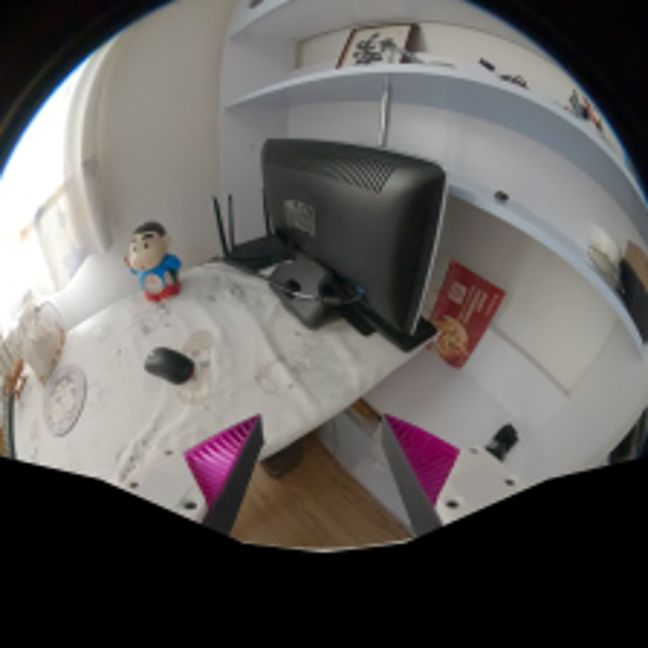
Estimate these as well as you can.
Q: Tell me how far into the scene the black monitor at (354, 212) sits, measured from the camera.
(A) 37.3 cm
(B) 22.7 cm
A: A
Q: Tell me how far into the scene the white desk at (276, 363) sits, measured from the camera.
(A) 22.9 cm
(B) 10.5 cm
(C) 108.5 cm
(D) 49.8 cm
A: D
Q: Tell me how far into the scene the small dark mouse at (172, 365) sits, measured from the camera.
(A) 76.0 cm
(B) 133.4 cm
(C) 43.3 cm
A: C
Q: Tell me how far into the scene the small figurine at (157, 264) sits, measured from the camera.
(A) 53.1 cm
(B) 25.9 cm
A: A
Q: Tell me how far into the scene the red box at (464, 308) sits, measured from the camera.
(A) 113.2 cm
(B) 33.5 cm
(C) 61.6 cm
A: C
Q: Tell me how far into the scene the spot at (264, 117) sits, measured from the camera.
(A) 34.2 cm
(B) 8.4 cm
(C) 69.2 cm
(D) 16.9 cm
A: C
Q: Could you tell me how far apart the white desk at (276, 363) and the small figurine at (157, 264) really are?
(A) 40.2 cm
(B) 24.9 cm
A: A
